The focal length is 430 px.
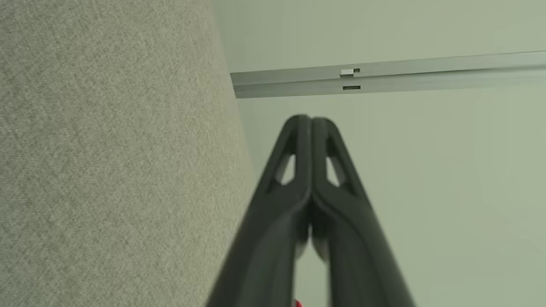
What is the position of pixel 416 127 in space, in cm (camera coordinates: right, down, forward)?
(29.7, -5.3, 87.7)

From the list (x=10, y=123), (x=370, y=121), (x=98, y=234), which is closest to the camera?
(x=10, y=123)

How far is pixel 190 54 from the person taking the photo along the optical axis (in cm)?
33.3

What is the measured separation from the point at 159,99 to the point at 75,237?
0.352ft

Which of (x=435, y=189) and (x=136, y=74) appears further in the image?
(x=435, y=189)

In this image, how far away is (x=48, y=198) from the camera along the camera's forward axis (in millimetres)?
187

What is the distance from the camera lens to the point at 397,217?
104.6cm

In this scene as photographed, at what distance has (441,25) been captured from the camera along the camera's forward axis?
2.392ft

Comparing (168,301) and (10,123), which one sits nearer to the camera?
(10,123)

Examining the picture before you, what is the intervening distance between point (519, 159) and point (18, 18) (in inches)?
37.67

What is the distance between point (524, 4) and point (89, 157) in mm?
741

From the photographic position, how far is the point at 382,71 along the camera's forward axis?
0.808 meters

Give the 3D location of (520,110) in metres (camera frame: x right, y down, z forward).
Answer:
(0.486, -0.083, 0.817)

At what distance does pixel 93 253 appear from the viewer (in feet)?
0.708

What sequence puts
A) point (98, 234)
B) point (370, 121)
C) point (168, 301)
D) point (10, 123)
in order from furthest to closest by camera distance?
point (370, 121)
point (168, 301)
point (98, 234)
point (10, 123)

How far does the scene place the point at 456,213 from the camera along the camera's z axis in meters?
1.013

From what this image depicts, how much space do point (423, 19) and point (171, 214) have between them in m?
0.607

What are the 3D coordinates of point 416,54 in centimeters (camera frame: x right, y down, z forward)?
(26.5, -18.1, 77.0)

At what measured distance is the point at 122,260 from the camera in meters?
0.239

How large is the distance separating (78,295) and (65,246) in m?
0.025

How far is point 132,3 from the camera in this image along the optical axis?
9.87 inches

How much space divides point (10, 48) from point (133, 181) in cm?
10.3

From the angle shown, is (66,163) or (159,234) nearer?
(66,163)
